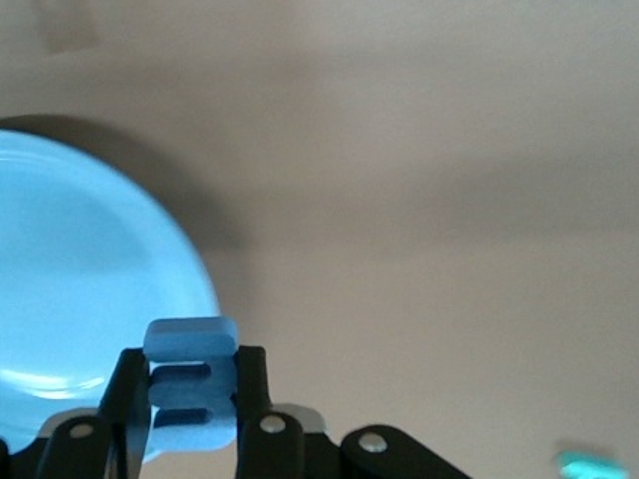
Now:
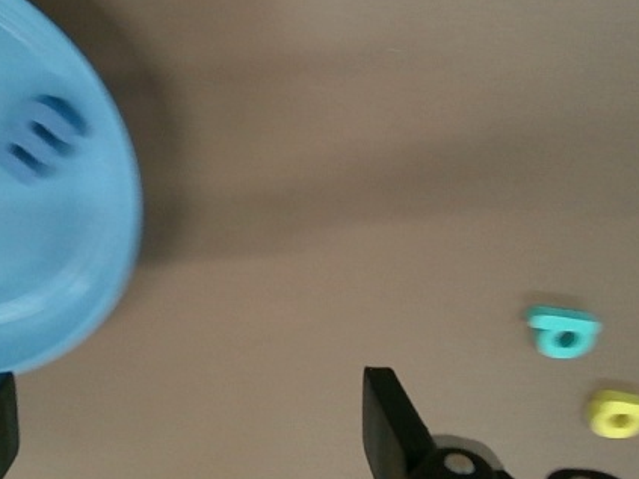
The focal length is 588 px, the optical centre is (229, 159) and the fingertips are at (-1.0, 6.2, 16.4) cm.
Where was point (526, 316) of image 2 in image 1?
[560, 462]
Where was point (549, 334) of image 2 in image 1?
out of view
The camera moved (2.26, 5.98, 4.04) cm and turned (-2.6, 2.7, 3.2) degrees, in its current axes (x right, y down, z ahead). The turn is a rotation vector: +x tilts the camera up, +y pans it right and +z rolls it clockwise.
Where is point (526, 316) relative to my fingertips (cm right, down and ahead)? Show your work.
Match in image 1: (560, 462)
Lens distortion: small
Without the rotation = (560, 462) rotated by (2.6, -2.7, -3.2) degrees = (533, 405)
Parallax in y = 405 - 316 = 89 px
Pixels from centre = 405 - 159 = 246 px
Depth = (focal length × move down - pixels from centre × move ahead) / parallax = (588 × 5.98 - 246 × 4.04) / 89 = (3516.24 - 993.84) / 89 = 2522.4 / 89 = 28.3 cm
Right of the camera ≈ 14.4 cm
Down from the camera ≈ 7.7 cm
Offset = (right, down, depth) - fingertips = (14.4, 7.7, 28.3) - (-1.0, 6.2, 16.4) = (15.4, 1.5, 11.9) cm
If I closed now, would that point be between the fingertips? no
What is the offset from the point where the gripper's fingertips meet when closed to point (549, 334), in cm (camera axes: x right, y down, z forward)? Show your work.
Match in image 1: out of view, so can't triangulate
Depth by eye ≈ 28.0 cm
Right of the camera ≈ 15.4 cm
Down from the camera ≈ 8.5 cm
Offset = (right, down, depth) - fingertips = (15.4, 8.5, 28.0) - (-1.0, 6.2, 16.4) = (16.4, 2.3, 11.6) cm
If I closed now, would that point be between the fingertips? no
